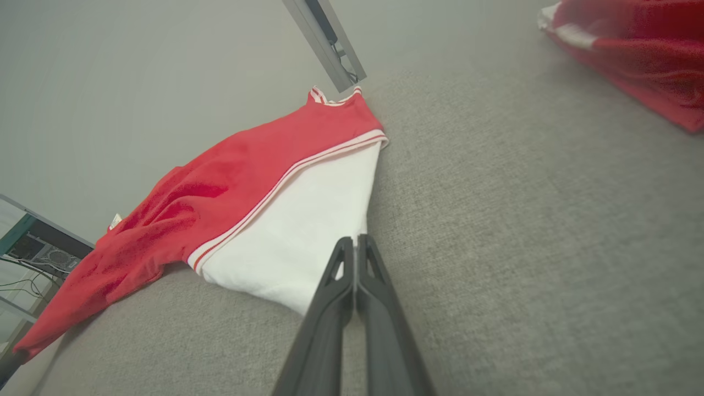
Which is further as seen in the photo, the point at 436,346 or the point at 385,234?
the point at 385,234

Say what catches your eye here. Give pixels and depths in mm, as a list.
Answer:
- grey metal post [321, 39]: 542 mm

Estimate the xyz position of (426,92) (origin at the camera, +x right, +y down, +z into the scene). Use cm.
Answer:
(5.7, -9.6, 20.2)

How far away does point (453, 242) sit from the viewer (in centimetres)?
11.4

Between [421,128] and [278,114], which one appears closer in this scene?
[421,128]

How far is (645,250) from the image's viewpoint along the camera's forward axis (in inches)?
3.13

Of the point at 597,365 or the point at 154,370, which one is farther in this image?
the point at 154,370

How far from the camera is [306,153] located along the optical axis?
213 millimetres

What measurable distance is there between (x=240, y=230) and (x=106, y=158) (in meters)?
0.762

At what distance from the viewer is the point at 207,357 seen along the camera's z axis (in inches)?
5.95

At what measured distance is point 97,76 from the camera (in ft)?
1.833

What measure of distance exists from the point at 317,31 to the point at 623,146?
57.9cm

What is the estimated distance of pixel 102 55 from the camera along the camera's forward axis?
0.533 m

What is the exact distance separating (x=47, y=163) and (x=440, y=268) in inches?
40.31

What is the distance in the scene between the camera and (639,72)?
0.108m

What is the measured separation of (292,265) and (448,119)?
128 millimetres

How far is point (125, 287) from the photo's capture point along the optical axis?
250 mm

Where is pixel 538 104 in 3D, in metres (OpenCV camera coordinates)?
(0.095, -0.058, 0.134)
